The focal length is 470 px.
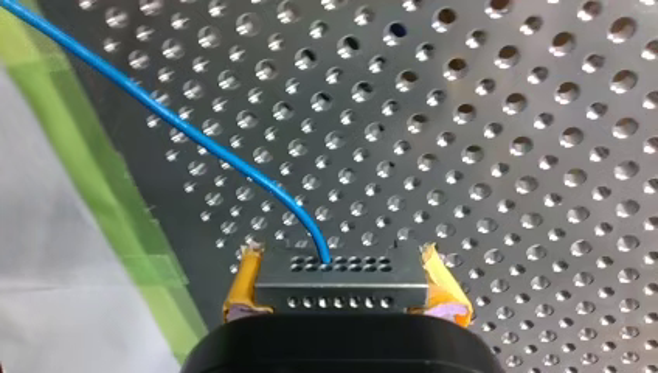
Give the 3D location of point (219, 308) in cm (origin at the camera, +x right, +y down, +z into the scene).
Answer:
(-7.5, 7.3, 31.3)

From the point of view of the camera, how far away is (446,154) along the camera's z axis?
0.21 m

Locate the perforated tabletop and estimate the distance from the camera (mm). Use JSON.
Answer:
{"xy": [503, 156], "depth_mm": 209}

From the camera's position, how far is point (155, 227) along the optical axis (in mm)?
284

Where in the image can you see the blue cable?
[193,131]

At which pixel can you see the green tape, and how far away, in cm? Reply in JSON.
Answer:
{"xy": [109, 193], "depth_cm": 27.6}

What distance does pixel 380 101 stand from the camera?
208 mm

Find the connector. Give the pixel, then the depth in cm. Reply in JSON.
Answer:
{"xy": [342, 294], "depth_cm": 11.0}

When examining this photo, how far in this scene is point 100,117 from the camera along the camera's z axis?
24.7 centimetres

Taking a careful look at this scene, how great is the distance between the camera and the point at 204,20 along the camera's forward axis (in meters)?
0.20

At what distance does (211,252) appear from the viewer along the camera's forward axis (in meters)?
0.28

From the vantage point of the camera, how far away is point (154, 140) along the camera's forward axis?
24.8 centimetres

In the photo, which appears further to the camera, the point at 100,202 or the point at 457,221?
the point at 100,202

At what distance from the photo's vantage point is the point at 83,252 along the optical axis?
1.044ft

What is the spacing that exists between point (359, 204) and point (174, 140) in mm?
102

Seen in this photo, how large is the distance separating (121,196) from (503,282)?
0.727 feet

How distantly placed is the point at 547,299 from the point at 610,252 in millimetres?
41

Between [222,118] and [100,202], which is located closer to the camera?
[222,118]

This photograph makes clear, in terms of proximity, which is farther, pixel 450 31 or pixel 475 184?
pixel 475 184

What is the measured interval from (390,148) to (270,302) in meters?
0.12

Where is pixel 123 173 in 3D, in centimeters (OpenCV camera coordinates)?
(-11.7, -1.5, 26.5)
